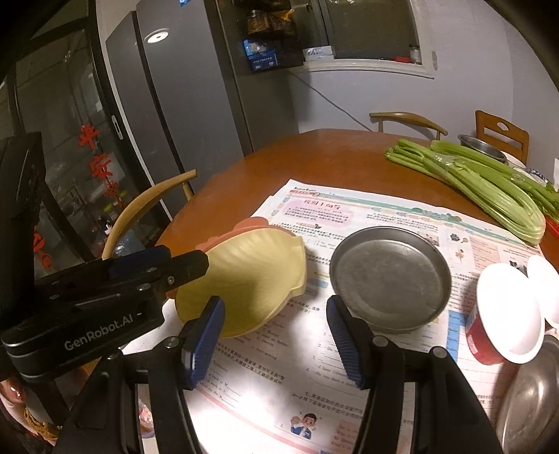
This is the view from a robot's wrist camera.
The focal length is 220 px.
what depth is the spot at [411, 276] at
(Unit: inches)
approximately 8.1 inches
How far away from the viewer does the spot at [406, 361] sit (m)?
approximately 0.063 metres
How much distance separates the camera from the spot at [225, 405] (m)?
approximately 0.147 metres
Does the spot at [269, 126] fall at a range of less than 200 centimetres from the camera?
yes
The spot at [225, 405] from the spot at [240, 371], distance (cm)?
approximately 3.7 centimetres
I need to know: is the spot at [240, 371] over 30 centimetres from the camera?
no
